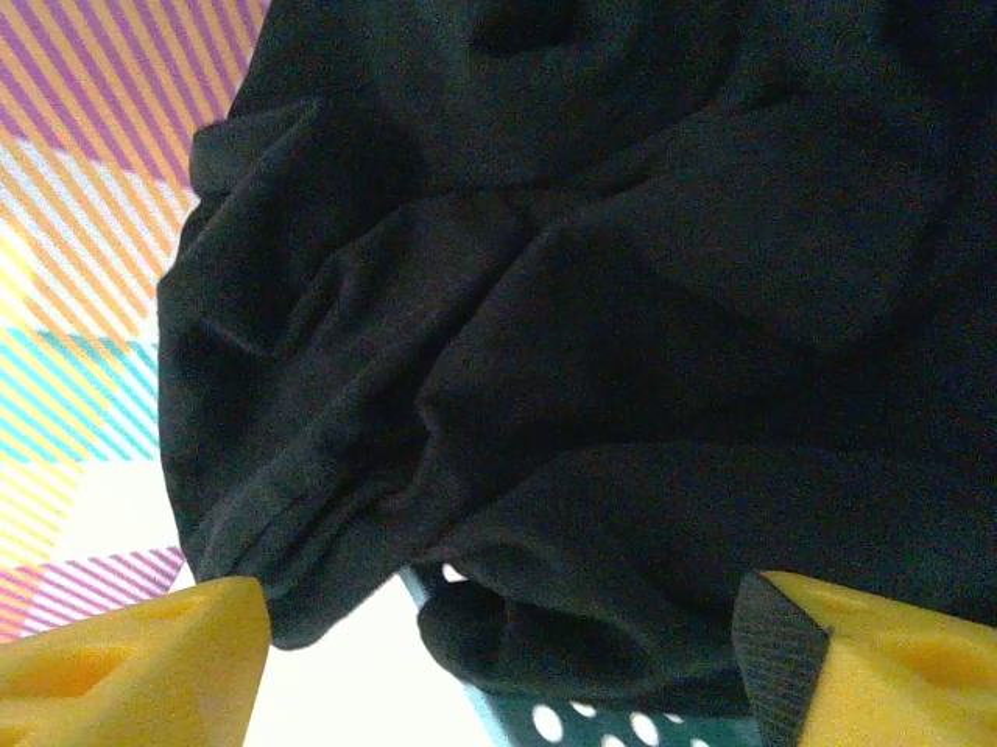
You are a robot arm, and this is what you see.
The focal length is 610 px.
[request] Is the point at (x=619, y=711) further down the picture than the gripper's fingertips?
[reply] yes
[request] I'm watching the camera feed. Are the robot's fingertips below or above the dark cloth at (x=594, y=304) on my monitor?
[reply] below
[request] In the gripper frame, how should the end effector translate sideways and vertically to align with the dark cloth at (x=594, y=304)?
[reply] 0.023 m to the right / 0.023 m up
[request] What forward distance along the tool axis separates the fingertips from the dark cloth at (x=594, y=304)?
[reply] 0.072 m
